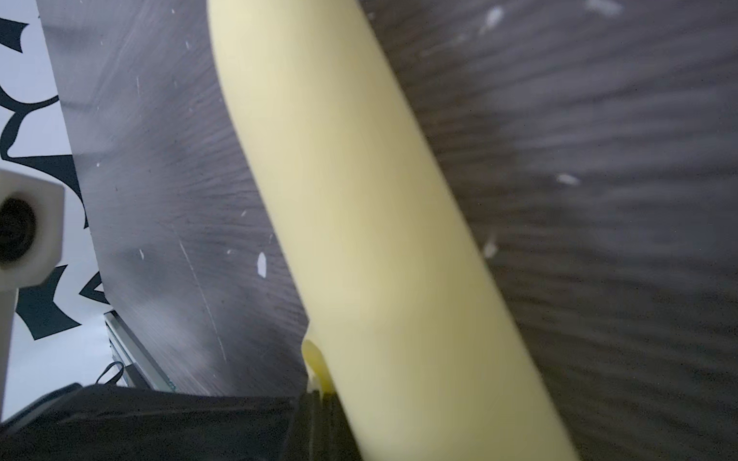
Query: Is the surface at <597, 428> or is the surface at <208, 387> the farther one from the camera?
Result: the surface at <208, 387>
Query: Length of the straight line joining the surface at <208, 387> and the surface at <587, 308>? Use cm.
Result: 19.6 cm
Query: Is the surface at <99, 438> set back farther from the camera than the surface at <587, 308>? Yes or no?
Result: yes
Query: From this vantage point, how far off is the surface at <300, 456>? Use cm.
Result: 7.1 cm
